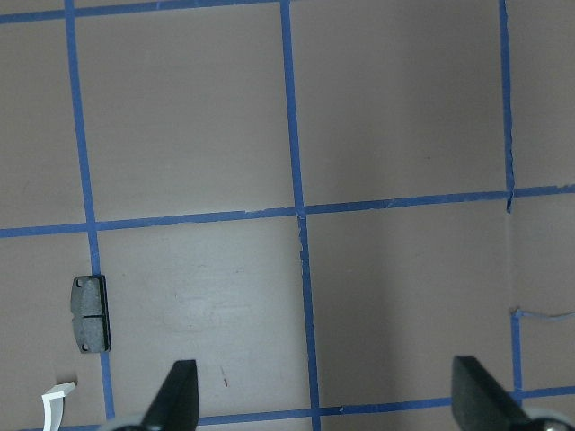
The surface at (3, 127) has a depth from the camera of 46.8 centimeters.
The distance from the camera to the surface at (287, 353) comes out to 48.7 centimeters.
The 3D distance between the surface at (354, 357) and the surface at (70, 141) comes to 40.9 centimeters.
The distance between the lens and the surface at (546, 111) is 47.3 centimeters.
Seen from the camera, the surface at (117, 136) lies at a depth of 47.0 centimeters.
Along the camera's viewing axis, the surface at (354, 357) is 48.8 centimeters out.
